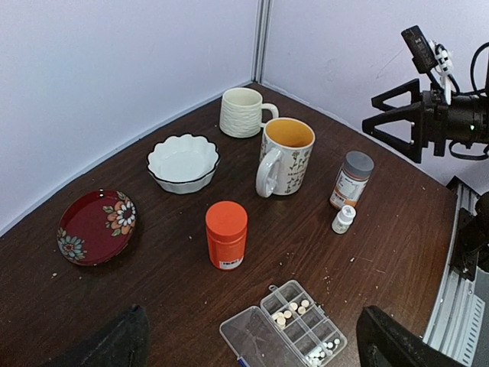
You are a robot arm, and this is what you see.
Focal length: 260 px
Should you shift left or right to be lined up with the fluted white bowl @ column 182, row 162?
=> left
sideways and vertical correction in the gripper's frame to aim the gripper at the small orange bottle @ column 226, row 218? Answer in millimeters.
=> left 34mm; down 71mm
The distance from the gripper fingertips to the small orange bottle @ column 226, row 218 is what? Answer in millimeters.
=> 221mm
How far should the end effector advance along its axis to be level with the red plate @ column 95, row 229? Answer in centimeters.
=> 26.1cm
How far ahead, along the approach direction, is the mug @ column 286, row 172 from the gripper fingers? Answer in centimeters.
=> 34.1cm
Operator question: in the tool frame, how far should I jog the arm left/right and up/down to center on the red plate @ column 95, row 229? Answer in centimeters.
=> left 27.4cm; down 13.4cm
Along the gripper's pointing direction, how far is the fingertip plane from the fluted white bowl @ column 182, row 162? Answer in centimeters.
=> 42.0cm
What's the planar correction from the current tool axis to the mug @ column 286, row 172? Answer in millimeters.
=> right 53mm; down 61mm
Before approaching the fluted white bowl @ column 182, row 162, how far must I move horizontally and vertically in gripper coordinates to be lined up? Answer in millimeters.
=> left 146mm; down 68mm
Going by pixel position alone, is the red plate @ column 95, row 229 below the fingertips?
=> no
